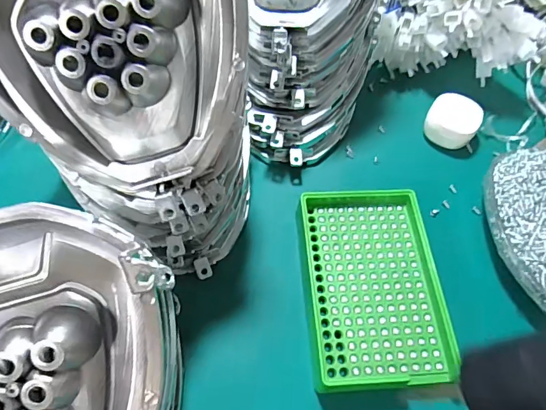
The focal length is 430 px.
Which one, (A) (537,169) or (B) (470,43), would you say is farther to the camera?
(B) (470,43)

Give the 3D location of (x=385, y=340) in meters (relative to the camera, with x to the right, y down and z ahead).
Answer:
(0.075, 0.091, 0.288)

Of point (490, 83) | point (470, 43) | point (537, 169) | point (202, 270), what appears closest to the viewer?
point (202, 270)

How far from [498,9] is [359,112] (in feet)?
0.46

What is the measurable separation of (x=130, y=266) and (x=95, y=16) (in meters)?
0.11

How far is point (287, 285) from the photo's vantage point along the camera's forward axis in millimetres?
316

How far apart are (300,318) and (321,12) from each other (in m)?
0.21

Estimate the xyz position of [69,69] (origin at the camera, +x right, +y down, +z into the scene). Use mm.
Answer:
(-89, -59, 187)

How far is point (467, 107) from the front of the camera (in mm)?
380

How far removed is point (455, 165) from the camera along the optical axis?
38.7 cm

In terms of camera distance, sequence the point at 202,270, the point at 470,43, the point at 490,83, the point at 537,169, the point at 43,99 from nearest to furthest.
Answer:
the point at 43,99
the point at 202,270
the point at 537,169
the point at 470,43
the point at 490,83

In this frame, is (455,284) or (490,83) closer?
(455,284)

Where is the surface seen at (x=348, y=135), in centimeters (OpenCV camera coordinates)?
(6.9, -6.3, 39.1)

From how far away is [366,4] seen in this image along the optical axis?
0.32 metres

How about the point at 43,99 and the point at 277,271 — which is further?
the point at 277,271

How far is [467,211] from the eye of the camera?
36.1cm

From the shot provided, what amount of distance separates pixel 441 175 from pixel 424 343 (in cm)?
15.7

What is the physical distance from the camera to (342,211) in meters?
0.34

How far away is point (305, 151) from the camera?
363 mm

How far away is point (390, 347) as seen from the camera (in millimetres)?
285

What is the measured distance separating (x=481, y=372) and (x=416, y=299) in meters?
0.13

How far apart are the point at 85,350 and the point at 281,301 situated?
155 millimetres

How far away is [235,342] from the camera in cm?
29.6
